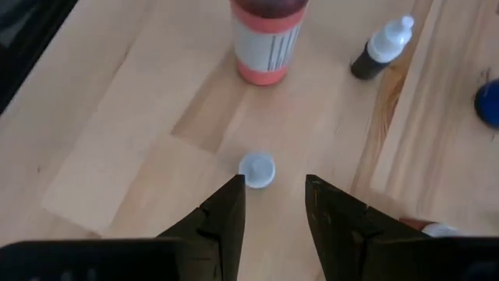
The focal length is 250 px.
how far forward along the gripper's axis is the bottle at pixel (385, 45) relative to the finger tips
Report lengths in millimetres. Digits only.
46

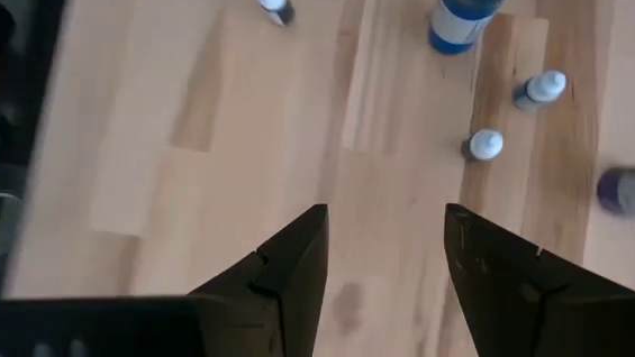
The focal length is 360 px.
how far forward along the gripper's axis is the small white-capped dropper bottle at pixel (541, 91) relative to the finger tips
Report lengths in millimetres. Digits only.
121

